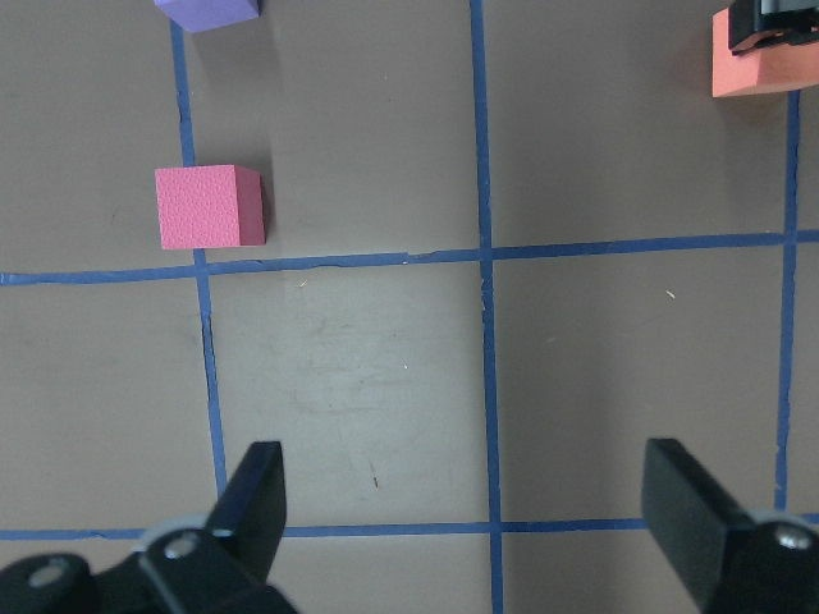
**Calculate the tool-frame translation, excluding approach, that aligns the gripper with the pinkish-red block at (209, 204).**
17.4 cm to the left / 5.3 cm up.

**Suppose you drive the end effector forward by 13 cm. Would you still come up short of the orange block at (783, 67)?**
Yes.

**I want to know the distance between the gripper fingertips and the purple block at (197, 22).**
44.0 cm.

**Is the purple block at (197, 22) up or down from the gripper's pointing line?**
Up.

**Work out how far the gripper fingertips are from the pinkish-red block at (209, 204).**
34.7 cm.

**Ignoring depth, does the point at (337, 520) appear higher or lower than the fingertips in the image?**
Lower.

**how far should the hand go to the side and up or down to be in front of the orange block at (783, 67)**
22.6 cm to the right / 14.5 cm up.

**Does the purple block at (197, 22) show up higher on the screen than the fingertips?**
Yes.

